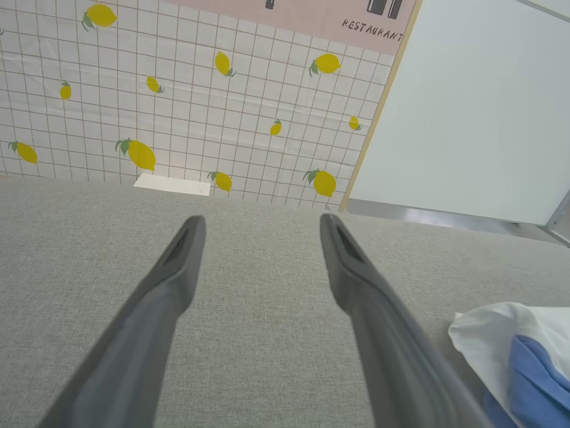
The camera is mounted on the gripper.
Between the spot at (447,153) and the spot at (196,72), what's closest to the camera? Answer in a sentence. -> The spot at (196,72) is closer.
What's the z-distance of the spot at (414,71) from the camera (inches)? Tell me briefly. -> 38.9 inches or so.
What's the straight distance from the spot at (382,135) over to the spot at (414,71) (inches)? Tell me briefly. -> Estimated: 8.8 inches.
